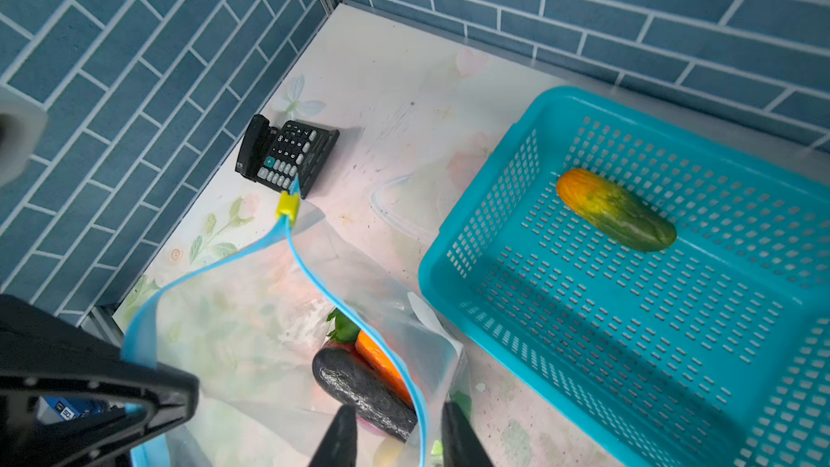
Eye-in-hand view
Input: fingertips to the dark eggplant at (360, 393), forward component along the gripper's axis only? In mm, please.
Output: Roughly 154 millimetres.
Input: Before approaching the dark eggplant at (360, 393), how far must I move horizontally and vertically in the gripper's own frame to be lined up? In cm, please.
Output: 3.1 centimetres to the left, then 18.0 centimetres down.
